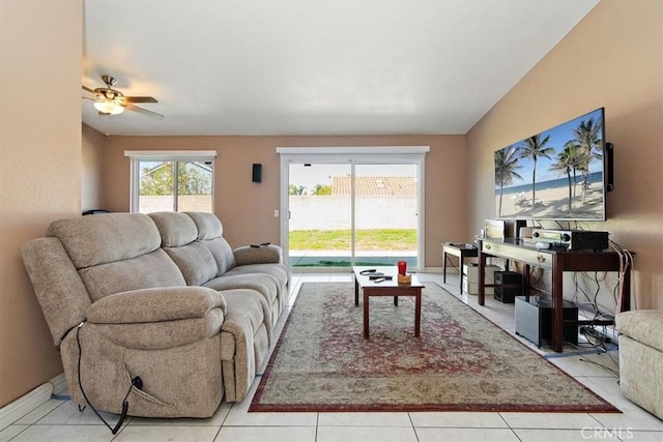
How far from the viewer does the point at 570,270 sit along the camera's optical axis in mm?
2127

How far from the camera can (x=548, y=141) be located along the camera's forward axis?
2.68 metres

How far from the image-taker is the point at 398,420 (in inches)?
57.6

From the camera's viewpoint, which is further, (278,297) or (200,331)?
(278,297)

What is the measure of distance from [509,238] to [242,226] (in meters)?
3.98

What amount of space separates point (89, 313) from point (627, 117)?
3490 mm

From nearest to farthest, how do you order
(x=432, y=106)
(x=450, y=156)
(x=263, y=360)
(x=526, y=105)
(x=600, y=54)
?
1. (x=263, y=360)
2. (x=600, y=54)
3. (x=526, y=105)
4. (x=432, y=106)
5. (x=450, y=156)

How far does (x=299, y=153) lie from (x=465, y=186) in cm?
285

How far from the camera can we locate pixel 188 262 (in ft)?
7.88

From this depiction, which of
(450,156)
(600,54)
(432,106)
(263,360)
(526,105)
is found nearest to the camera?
(263,360)

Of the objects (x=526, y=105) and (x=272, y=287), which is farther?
(x=526, y=105)

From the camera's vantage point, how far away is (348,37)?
285 centimetres

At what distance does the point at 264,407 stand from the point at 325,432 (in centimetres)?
35

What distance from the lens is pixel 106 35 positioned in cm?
276

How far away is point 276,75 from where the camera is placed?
349cm

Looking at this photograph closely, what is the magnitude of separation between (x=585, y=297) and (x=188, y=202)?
18.2 ft

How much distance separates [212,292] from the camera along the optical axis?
1512mm

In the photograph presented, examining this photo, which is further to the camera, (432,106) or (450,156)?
(450,156)

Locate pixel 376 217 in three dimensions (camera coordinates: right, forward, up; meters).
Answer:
(0.78, 5.52, 0.05)

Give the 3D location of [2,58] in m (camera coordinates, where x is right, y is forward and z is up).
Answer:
(-1.50, 1.45, 0.74)

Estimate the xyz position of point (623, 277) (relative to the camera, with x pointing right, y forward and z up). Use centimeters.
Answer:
(190, 207, -37)

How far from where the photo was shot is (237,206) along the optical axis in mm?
5438

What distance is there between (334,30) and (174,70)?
71.7 inches
